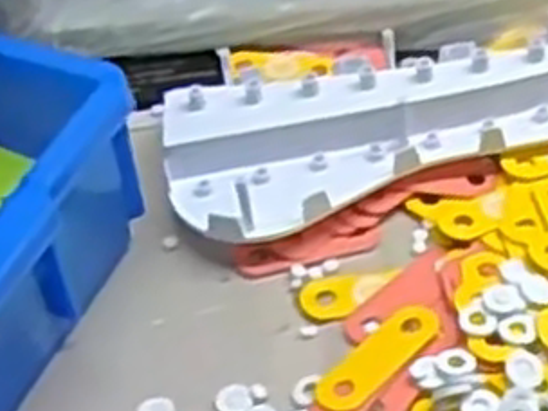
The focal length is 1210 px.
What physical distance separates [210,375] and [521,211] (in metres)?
0.161

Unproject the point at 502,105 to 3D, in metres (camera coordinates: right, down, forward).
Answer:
(0.112, -0.049, 0.595)

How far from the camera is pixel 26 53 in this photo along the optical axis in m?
0.532

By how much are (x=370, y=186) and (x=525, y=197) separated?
0.236ft

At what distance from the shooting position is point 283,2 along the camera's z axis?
2.206 feet

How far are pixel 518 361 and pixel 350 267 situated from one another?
0.098 m

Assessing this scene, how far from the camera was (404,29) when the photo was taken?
0.655 meters

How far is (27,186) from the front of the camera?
1.576ft

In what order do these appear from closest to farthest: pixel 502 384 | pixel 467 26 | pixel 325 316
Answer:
pixel 502 384
pixel 325 316
pixel 467 26

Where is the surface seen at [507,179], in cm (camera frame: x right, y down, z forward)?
(11.1, -1.2, 57.6)

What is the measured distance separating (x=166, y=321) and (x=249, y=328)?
3.8cm

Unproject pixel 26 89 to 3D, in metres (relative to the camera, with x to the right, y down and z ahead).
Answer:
(-0.109, -0.051, 0.538)

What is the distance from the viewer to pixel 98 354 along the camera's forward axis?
54.0cm

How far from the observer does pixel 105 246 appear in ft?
1.822

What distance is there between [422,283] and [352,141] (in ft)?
0.273

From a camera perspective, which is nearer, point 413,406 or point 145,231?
point 413,406

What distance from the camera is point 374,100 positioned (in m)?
0.574

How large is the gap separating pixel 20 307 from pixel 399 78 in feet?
0.692

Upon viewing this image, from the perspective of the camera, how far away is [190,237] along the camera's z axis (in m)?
0.575

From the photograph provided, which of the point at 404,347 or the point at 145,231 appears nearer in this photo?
the point at 404,347

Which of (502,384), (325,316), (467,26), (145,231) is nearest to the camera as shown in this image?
(502,384)

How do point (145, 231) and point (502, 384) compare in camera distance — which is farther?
point (145, 231)

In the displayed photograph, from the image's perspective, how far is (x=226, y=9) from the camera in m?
0.669
